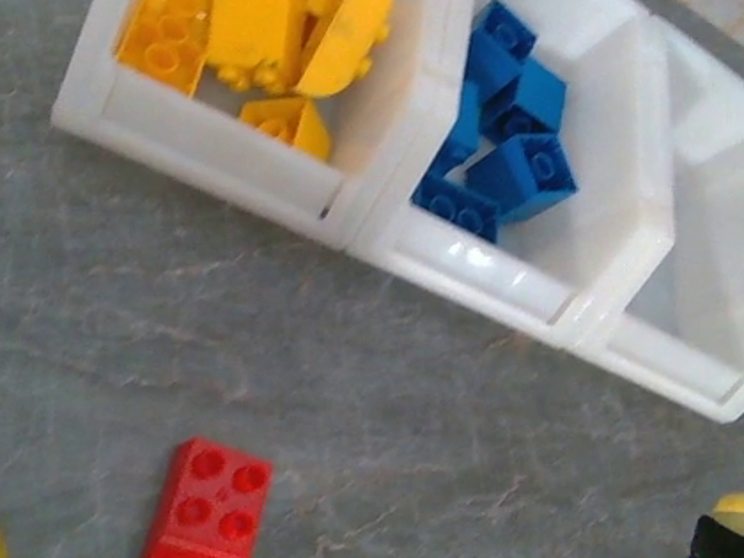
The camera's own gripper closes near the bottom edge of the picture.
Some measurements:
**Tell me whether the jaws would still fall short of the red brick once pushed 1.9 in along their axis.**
yes

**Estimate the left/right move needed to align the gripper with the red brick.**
left by 1.8 in

